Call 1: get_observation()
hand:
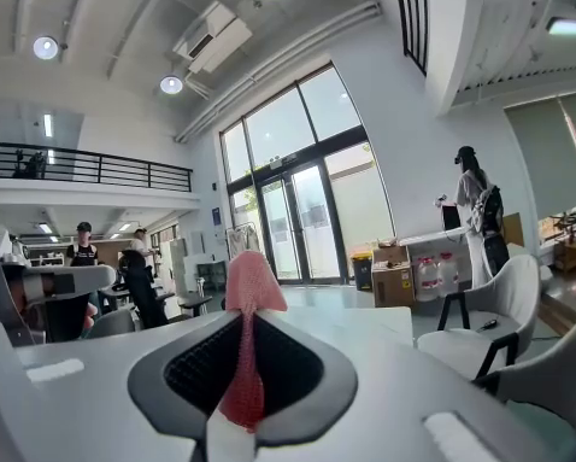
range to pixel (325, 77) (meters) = 3.05
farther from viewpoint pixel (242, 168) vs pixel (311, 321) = pixel (242, 168)
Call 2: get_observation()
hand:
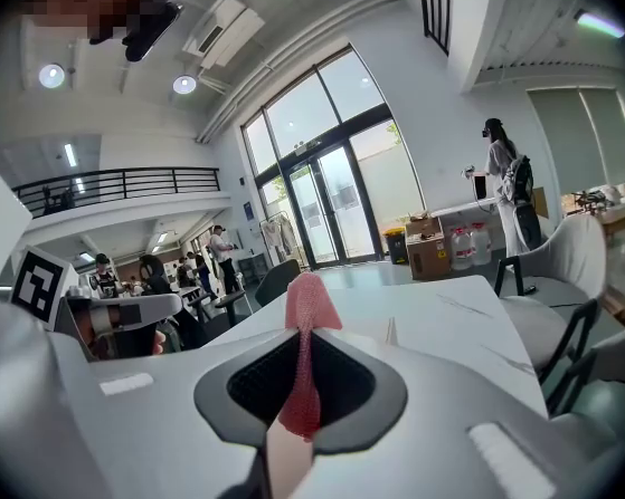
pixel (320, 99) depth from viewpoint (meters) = 2.70
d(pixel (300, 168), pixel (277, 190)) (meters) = 0.78
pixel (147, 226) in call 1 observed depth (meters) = 5.77
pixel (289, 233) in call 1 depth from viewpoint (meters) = 3.71
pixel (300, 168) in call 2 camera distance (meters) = 3.35
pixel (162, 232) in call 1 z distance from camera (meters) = 5.72
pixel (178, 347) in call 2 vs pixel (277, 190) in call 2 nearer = pixel (178, 347) in call 2
